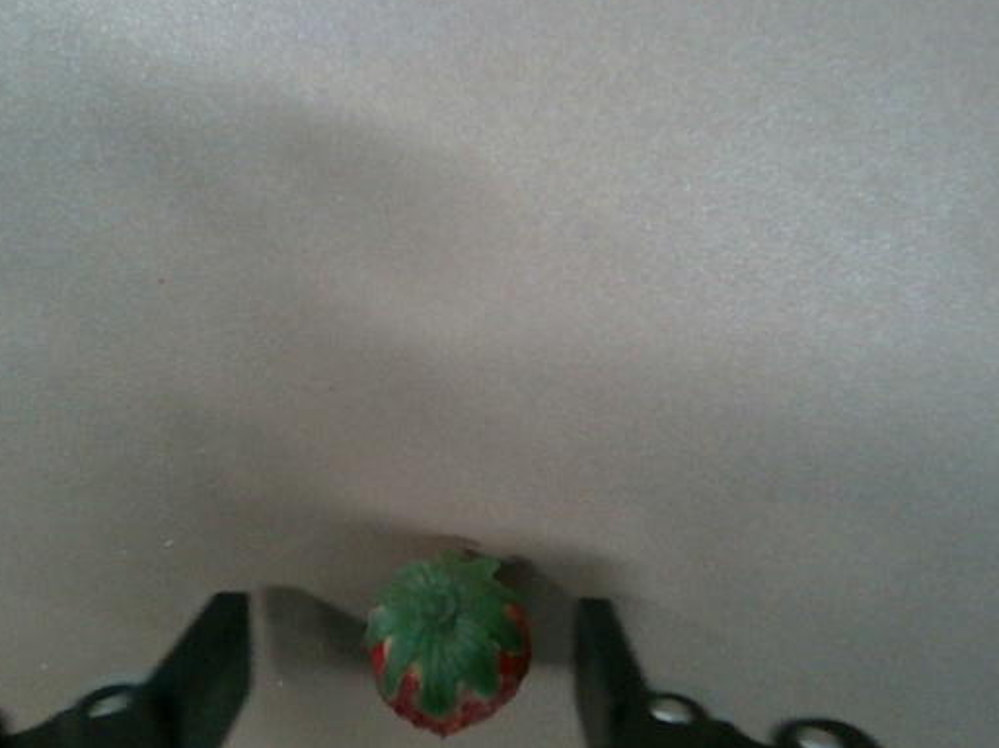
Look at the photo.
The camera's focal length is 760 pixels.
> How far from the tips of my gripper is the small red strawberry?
The distance from the fingertips to the small red strawberry is 3.3 centimetres.
